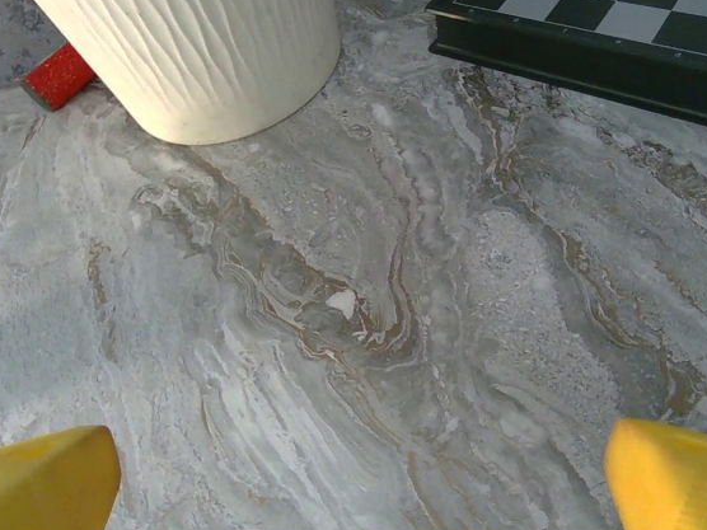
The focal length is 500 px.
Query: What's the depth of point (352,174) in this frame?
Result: 39 centimeters
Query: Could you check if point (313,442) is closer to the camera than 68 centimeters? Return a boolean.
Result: true
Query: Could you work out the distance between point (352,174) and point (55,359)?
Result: 26 centimeters
